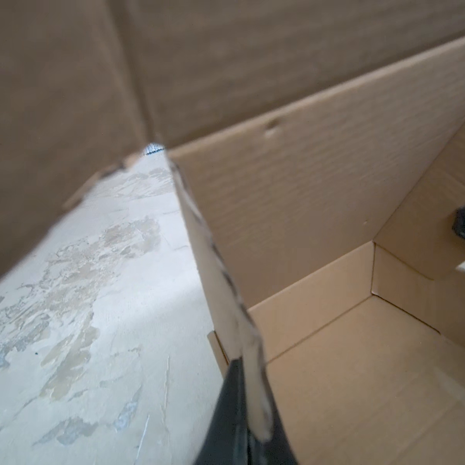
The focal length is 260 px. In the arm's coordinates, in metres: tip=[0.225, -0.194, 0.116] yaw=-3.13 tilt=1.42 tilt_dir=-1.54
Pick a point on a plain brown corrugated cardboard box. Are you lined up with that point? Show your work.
Plain brown corrugated cardboard box: pixel (391, 381)
Going straight down, the gripper lands at: (267, 463)
Error right in the image ≈ 0.087 m
Error up in the image ≈ 0.039 m
Image right, in the arm's axes = (cos(yaw), sin(yaw)) = (cos(-3.13), sin(-3.13)) = (-1.000, -0.012)
Image up, in the arm's axes = (-sin(yaw), cos(yaw)) = (0.012, -1.000)
Move = error right · image right + error up · image up = 0.087 · (-1.000, -0.012) + 0.039 · (0.012, -1.000) = (-0.087, -0.040) m
New position = tip + move = (0.225, -0.194) + (-0.087, -0.040) = (0.138, -0.234) m
Distance to move = √((-0.087)² + (-0.040)²) = 0.096 m
Lined up (within 0.02 m)? 0.096 ≥ 0.02, so no
